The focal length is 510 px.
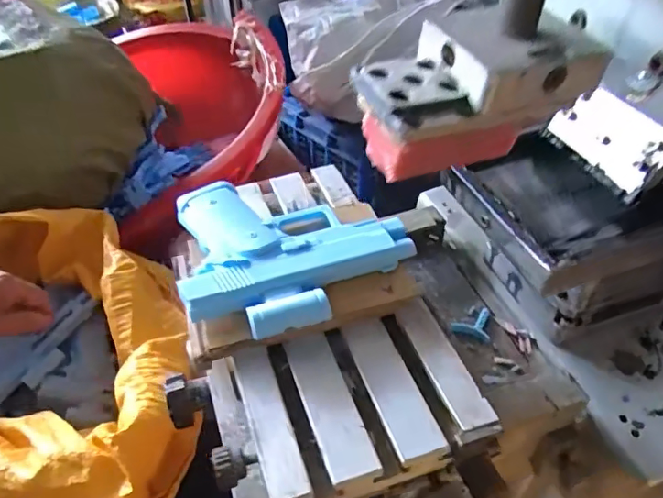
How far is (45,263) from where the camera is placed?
1.796ft

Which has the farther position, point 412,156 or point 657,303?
point 657,303

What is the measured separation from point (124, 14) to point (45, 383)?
162.1 cm

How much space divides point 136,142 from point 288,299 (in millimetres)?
630

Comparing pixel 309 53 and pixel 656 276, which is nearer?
pixel 656 276

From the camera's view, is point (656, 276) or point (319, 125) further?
point (319, 125)

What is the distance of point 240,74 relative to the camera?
1211 millimetres

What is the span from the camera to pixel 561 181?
1.195ft

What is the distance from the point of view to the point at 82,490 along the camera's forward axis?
32.7 centimetres

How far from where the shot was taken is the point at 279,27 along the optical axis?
1351 mm

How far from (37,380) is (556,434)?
0.475 m

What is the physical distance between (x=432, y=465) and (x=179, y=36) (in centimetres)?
114.6

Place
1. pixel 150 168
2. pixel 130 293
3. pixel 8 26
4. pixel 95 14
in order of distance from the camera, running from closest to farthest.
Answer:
pixel 130 293 < pixel 8 26 < pixel 150 168 < pixel 95 14

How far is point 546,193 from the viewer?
36.9cm

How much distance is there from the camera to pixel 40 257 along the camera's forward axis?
53.9cm

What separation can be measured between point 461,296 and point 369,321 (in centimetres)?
12.5

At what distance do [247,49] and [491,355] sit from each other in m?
0.908

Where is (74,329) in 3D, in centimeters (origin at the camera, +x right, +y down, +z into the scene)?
(-28.6, 9.0, 54.0)

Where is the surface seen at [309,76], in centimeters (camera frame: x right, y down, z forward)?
(-4.7, -35.6, 106.4)

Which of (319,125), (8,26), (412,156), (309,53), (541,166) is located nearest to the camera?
(412,156)

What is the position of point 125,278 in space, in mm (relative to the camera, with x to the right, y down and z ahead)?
(-207, 29, 493)

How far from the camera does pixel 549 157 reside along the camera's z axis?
374 millimetres

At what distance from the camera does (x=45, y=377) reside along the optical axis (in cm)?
50.1
